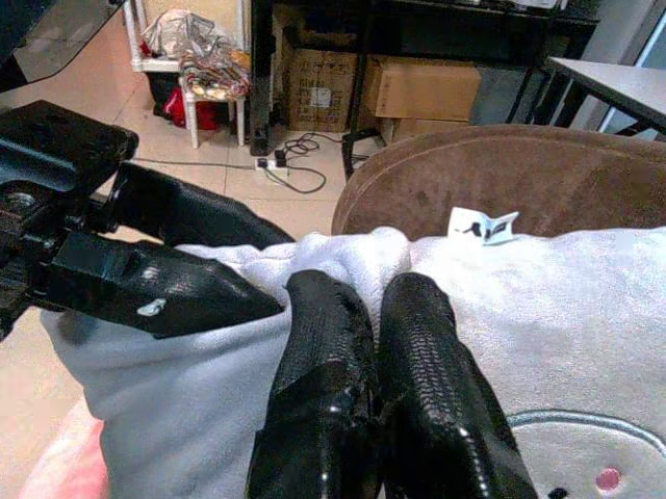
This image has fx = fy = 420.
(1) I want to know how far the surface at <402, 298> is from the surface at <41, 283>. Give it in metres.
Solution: Roughly 0.095 m in a straight line.
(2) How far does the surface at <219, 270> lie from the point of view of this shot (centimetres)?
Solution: Depth: 11.5 cm.
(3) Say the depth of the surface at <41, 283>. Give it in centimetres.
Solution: Somewhere near 11.0 cm.
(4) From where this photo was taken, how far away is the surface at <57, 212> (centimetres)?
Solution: Approximately 11.7 cm.
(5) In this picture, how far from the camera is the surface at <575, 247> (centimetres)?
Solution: It's about 11.7 cm away.
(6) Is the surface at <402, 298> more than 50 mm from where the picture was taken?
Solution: Yes.
